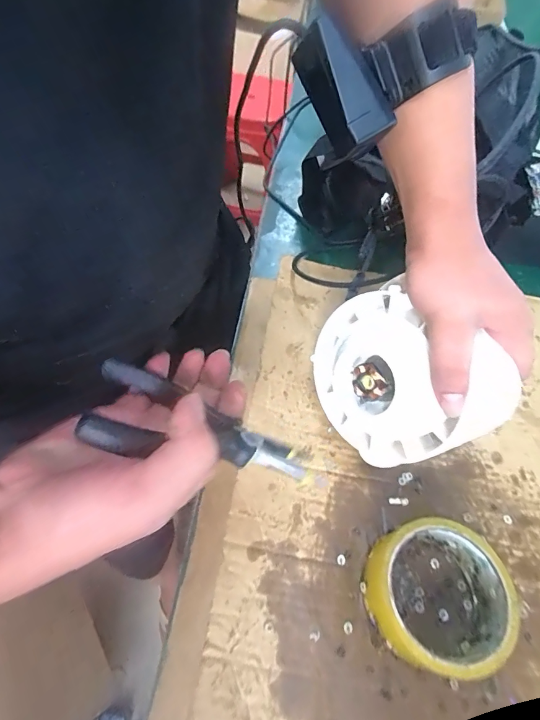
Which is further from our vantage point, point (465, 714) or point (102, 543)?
point (465, 714)

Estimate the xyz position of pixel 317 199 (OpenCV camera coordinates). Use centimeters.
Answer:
(6.0, -20.3, 49.4)

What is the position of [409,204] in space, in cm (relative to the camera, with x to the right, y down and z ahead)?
(9.0, -10.0, 25.1)

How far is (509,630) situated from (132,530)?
25.2 centimetres

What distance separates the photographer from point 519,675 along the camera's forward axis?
0.272 metres

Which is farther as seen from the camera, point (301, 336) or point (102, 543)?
point (301, 336)

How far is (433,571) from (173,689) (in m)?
0.204

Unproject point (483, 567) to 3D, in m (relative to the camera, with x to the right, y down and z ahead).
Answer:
(0.153, 0.149, 0.280)

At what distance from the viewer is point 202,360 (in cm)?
26.4

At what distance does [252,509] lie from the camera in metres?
0.313

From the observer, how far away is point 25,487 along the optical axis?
0.567 ft

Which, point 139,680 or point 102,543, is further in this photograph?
point 139,680

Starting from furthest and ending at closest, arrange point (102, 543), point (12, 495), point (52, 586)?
1. point (52, 586)
2. point (12, 495)
3. point (102, 543)

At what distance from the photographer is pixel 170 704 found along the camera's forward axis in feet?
0.843

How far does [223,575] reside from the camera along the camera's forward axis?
0.284 metres

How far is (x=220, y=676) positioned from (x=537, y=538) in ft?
0.866

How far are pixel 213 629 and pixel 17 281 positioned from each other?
0.266m

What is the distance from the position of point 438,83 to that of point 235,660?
381 mm

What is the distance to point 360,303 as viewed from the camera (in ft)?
1.043

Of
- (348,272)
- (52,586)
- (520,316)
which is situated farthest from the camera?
(52,586)

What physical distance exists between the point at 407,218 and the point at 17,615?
743 mm

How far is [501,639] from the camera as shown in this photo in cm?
24.9

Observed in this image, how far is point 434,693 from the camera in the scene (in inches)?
10.45
